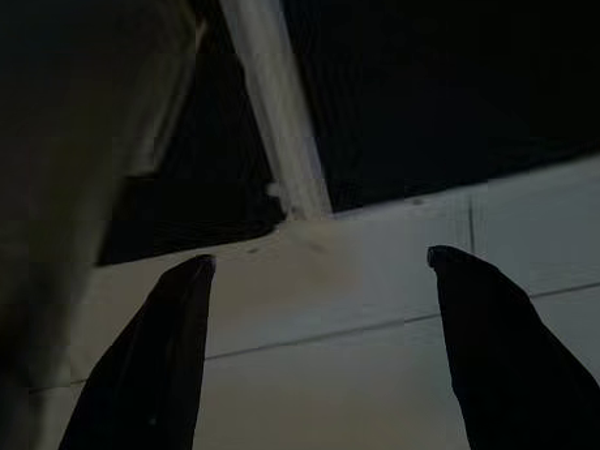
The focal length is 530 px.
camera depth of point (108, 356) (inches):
3.1
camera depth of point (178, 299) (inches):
3.5
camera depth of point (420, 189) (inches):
25.1
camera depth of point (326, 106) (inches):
22.6
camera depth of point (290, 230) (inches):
25.9
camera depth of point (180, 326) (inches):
3.3
